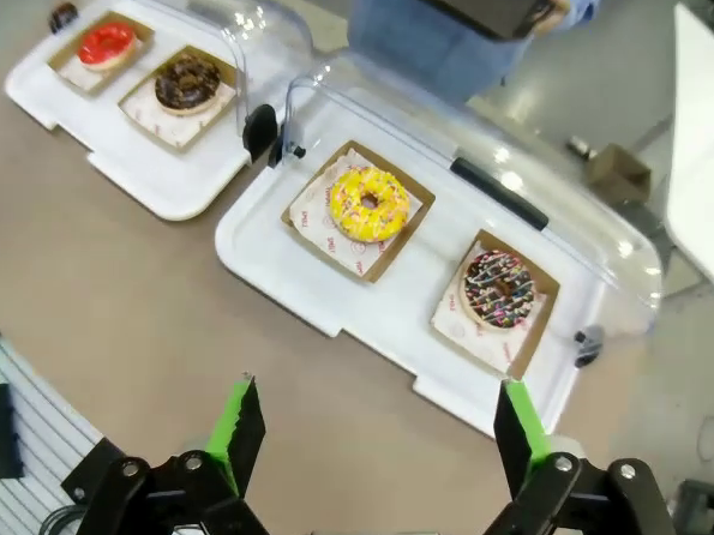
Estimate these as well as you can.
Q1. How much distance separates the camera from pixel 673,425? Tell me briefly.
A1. About 152.1 centimetres.

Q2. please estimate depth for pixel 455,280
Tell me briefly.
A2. About 51.1 centimetres.

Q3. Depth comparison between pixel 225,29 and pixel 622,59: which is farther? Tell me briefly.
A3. My answer is pixel 622,59.

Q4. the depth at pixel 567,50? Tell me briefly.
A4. It's about 203.1 centimetres away.

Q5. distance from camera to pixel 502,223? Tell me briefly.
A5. 56.0 centimetres.

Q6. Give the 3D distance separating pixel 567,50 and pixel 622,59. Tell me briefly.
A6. Looks like 51.1 centimetres.

